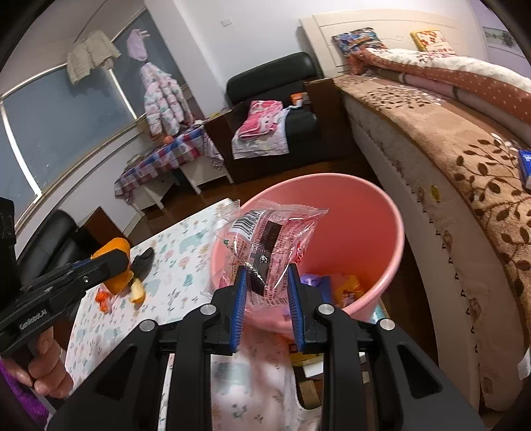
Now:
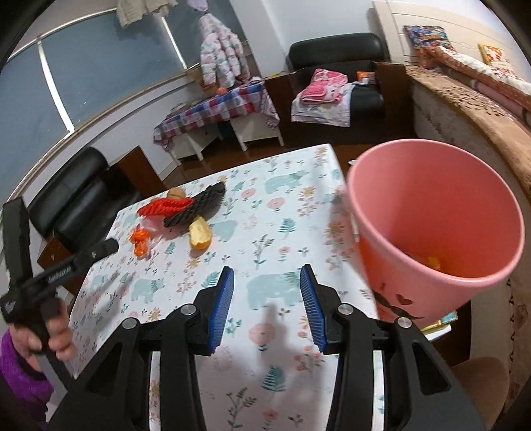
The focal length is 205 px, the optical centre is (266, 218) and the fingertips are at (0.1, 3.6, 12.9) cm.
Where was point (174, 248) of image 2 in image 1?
[125, 303]
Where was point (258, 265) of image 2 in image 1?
[169, 312]
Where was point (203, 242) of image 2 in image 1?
[138, 298]
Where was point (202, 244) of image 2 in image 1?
[137, 300]
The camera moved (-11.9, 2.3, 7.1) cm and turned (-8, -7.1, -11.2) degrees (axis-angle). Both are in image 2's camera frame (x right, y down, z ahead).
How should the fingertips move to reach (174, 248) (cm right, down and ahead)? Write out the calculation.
In image 1: (125, 303)
Lens distortion: too large to triangulate
Depth by eye: about 27.6 cm
Right of the camera: about -13.5 cm
Down from the camera: about 4.4 cm
Offset = (right, down, depth) - fingertips = (-13.5, 4.4, 27.6) - (0.1, 3.6, 12.9) = (-13.6, 0.8, 14.7) cm
Between the fingers? no
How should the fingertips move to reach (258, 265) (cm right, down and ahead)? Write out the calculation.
In image 1: (169, 312)
Lens distortion: too large to triangulate
Depth by eye: about 21.1 cm
Right of the camera = (x - centre x) * depth / focal length = (258 - 266) * 21.1 / 205 = -0.8 cm
Down from the camera = (y - centre y) * depth / focal length = (265 - 218) * 21.1 / 205 = 4.8 cm
Offset = (right, down, depth) - fingertips = (-0.8, 4.8, 21.1) - (0.1, 3.6, 12.9) = (-0.9, 1.2, 8.2) cm
Between the fingers? no
